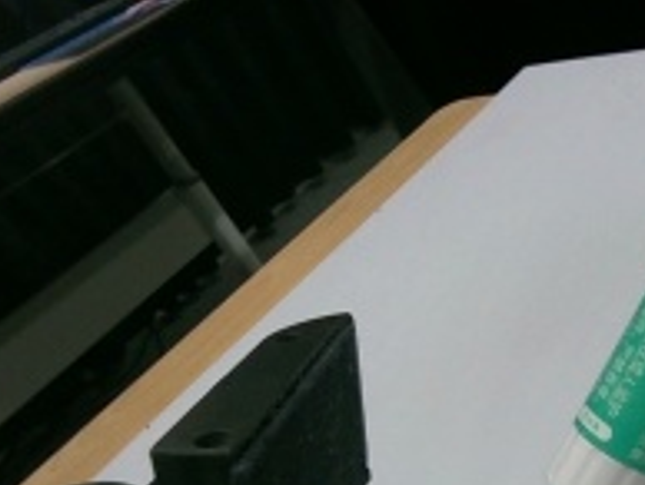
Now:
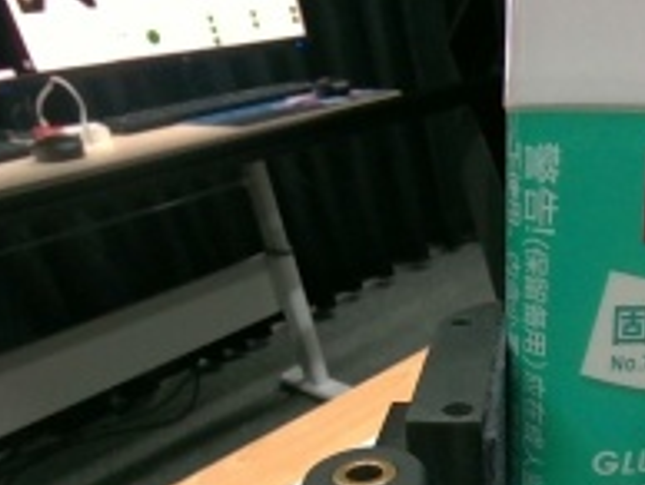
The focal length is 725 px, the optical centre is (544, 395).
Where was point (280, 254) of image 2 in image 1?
[189, 182]
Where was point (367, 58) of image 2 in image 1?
out of view
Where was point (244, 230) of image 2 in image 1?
[148, 166]
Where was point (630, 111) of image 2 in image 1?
moved
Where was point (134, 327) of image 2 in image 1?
[68, 298]
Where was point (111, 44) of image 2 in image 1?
out of view
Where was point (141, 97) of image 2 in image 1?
out of view
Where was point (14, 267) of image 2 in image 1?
out of view
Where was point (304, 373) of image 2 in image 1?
hidden
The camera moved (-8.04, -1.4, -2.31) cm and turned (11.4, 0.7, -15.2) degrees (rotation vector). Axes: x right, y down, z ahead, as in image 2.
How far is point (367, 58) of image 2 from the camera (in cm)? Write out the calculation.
Match in image 1: out of view, so can't triangulate
Depth by eye ≈ 222.3 cm
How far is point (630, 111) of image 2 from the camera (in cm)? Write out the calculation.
Match in image 1: it moved, so can't triangulate
Depth by eye ≈ 7.0 cm
